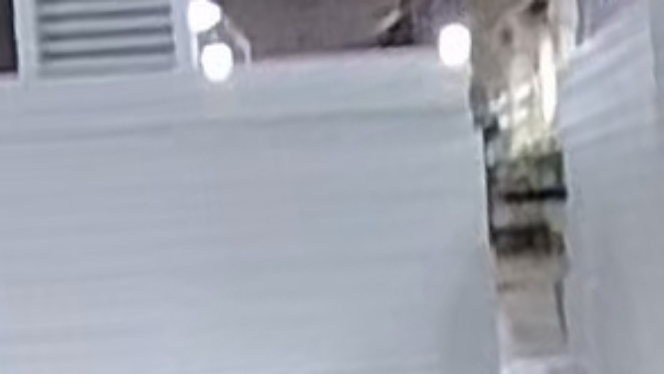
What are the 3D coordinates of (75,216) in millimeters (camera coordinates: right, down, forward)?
(-197, 23, 1289)

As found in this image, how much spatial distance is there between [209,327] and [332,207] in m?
0.137

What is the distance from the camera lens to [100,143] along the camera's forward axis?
1.265 m

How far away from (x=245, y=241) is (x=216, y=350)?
96 mm

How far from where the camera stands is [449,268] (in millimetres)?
1291

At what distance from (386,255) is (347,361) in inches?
3.59

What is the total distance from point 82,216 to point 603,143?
0.396 m

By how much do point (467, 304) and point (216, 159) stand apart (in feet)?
0.738

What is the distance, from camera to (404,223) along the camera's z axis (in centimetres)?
128.2

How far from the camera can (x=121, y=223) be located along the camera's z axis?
4.225ft

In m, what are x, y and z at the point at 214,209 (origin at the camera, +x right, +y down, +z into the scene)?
(-0.089, 0.017, 1.262)

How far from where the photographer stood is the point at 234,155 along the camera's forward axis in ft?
4.117

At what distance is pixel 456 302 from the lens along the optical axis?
1300 mm

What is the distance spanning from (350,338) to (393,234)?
91 millimetres

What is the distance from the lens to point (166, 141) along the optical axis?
1254 mm

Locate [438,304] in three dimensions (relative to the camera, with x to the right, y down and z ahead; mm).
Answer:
(82, 91, 1302)

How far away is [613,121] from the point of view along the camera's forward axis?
1165 mm

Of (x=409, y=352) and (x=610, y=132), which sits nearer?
(x=610, y=132)

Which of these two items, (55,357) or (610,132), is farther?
(55,357)

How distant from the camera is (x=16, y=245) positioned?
1.300 m
